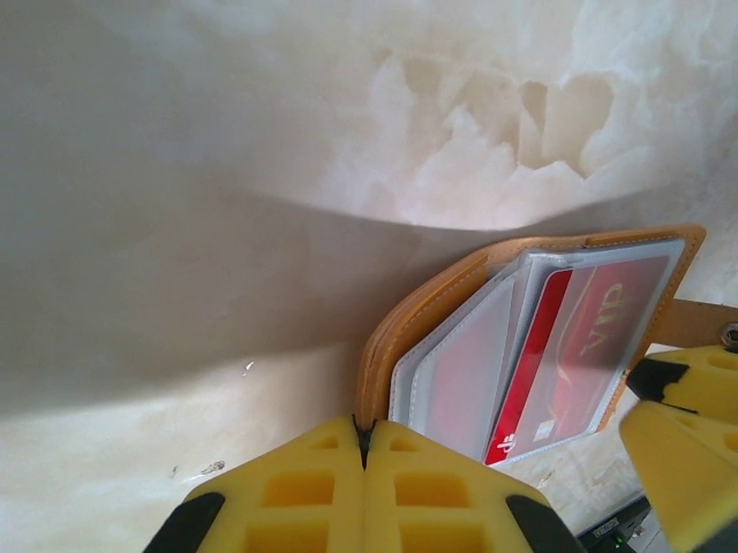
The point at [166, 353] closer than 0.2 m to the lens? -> yes
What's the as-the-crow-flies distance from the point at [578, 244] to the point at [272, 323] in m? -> 0.096 m
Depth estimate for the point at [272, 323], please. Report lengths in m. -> 0.100 m
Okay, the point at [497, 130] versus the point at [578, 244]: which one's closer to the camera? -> the point at [497, 130]
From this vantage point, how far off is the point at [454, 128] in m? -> 0.102 m
